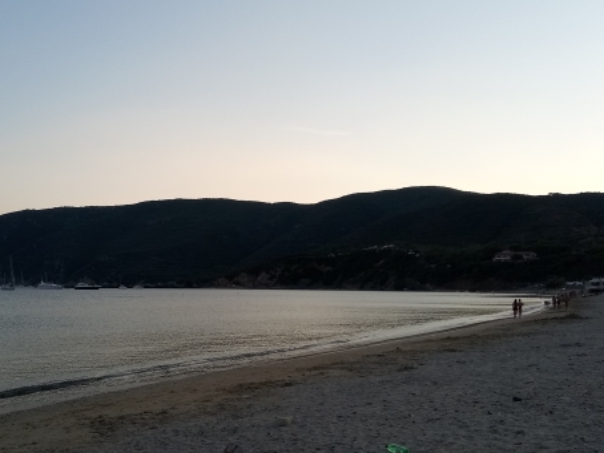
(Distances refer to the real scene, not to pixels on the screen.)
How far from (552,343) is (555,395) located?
1291 centimetres

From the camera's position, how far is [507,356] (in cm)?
2113

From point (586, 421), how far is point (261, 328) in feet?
114

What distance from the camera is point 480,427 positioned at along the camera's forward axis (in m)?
10.3

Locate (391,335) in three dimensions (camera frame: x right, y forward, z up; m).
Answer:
(5.22, 36.99, -6.46)

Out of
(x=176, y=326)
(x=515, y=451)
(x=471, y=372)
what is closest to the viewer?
(x=515, y=451)

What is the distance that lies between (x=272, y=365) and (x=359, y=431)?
42.4 feet

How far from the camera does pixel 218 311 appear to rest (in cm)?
6901

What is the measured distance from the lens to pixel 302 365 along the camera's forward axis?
2241cm

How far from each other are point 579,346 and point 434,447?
16246mm

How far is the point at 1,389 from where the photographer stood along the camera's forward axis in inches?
717

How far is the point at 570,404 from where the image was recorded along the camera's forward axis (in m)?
11.9

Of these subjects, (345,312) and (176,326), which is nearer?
(176,326)

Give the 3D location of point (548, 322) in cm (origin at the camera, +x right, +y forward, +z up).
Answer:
(1513, 3967, -598)

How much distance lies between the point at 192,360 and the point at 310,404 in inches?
518

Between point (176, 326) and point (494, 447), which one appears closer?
point (494, 447)

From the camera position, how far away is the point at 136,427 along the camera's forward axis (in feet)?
38.8

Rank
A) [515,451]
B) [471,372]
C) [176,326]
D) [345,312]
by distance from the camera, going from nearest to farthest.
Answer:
[515,451], [471,372], [176,326], [345,312]

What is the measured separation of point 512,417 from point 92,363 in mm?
18270

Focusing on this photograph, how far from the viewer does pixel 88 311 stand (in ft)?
230

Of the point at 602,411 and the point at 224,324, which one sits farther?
the point at 224,324

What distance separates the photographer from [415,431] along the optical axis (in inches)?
402

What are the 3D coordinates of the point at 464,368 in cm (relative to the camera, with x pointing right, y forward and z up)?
(473, 1855, -419)
